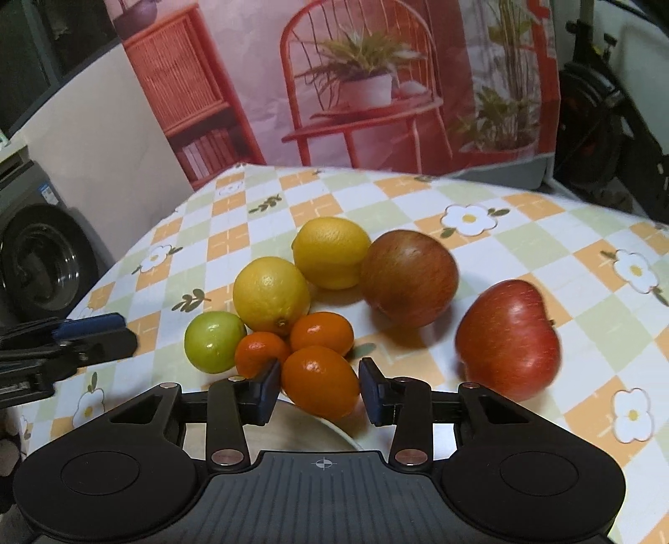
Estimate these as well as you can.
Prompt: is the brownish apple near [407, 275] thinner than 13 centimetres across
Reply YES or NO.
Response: YES

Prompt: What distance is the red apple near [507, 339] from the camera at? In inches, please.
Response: 5.1

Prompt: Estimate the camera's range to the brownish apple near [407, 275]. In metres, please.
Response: 0.180

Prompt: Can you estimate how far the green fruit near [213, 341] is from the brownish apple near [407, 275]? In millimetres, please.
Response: 134

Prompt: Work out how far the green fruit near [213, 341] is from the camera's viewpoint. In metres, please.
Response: 0.203

